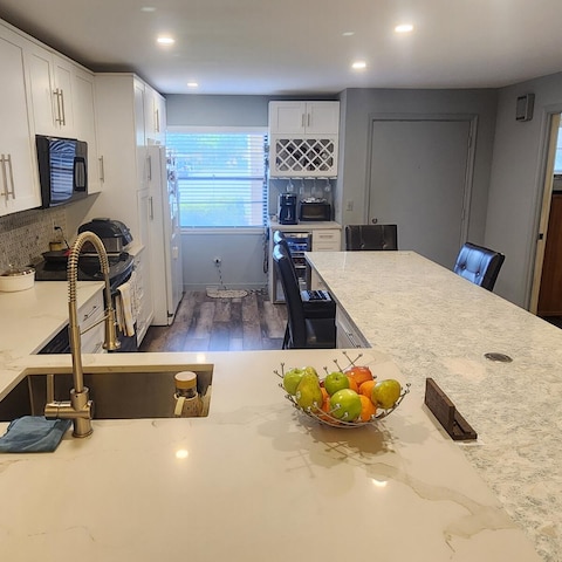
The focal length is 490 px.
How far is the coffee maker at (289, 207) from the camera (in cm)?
553.9
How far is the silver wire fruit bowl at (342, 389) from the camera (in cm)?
118.2
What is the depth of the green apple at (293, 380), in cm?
122.2
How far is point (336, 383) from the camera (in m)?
1.209
